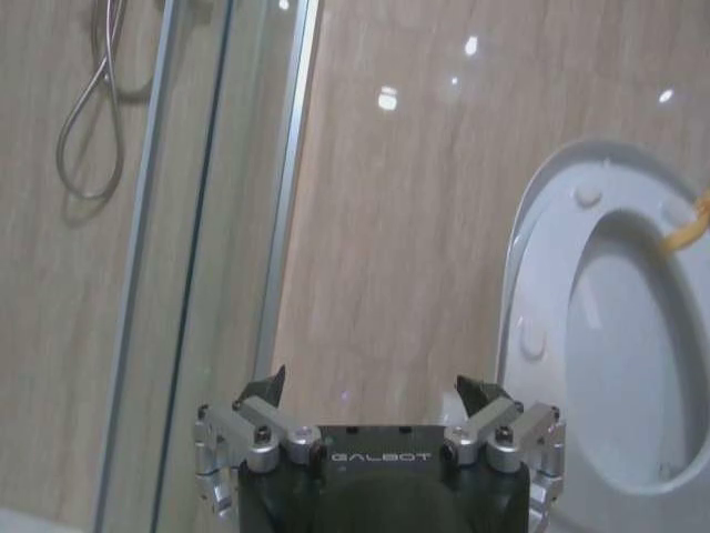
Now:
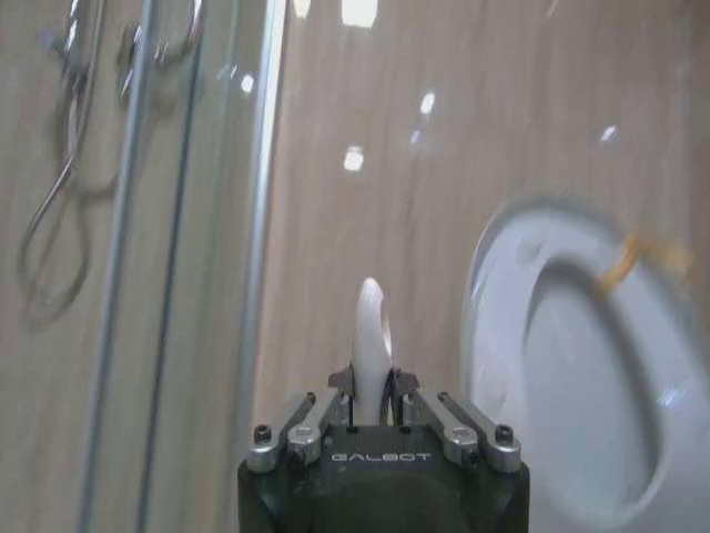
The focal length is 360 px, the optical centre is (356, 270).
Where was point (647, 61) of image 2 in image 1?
out of view
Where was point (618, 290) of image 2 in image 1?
[682, 256]
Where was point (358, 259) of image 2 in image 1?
[393, 194]
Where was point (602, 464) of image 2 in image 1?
[639, 437]
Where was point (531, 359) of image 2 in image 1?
[573, 318]
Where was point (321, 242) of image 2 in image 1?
[355, 172]
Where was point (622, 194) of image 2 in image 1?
[691, 158]
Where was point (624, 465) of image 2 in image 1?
[662, 441]
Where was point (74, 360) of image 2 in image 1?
[108, 260]
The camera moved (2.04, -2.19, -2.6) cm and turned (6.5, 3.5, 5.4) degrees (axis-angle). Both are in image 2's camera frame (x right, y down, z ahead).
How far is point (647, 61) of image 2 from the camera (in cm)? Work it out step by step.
Same point in image 1: out of view, so can't triangulate
Estimated depth ≈ 96.6 cm
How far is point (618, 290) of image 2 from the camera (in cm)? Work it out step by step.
Same point in image 1: (682, 256)
Lens distortion: small
With the camera's turn undone = (682, 256) rotated by (-6.5, -3.5, -5.4) degrees = (643, 268)
Disparity in x = 643 - 618 = 25 px
Pixels from centre = 643 - 356 = 287 px
Depth = (focal length × move right - pixels from centre × move ahead) / disparity = (360 × 2.04 - 287 × (-2.6)) / 25 = (734.4 - (-746.2)) / 25 = 1480.6 / 25 = 59.2 cm
